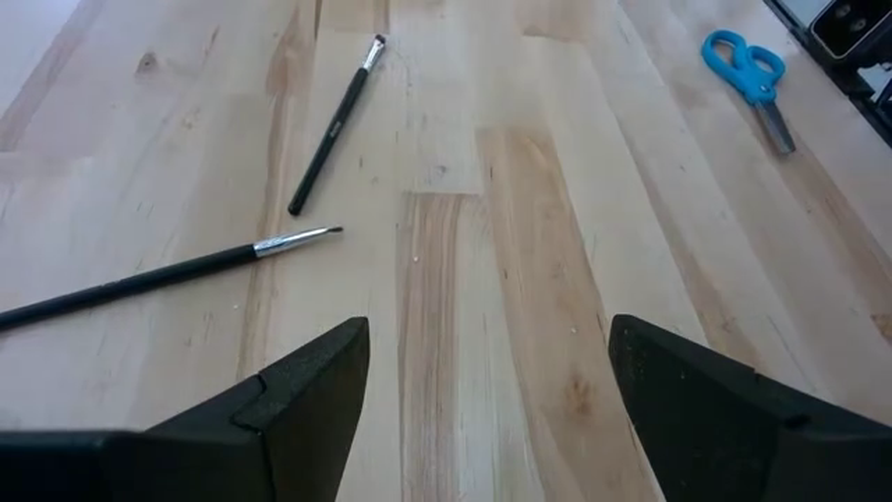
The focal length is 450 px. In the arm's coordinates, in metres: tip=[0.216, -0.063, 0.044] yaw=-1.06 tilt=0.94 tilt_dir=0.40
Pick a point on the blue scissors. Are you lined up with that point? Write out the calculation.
Blue scissors: pixel (754, 81)
Spot straight below the gripper: (454, 401)
Error right in the picture ≈ 0.198 m
Error up in the picture ≈ 0.209 m
Picture right, in the arm's axes = (cos(yaw), sin(yaw)) = (cos(-1.06), sin(-1.06)) = (0.489, -0.872)
Picture up, in the arm's axes = (-sin(yaw), cos(yaw)) = (0.872, 0.489)
Move = error right × picture right + error up × picture up = 0.198 × (0.489, -0.872) + 0.209 × (0.872, 0.489) = (0.279, -0.070) m
New position = tip + move = (0.216, -0.063) + (0.279, -0.070) = (0.495, -0.133) m
Distance to move = √(0.279² + (-0.070)²) = 0.288 m
Lined up (within 0.02 m)? 0.288 ≥ 0.02, so no
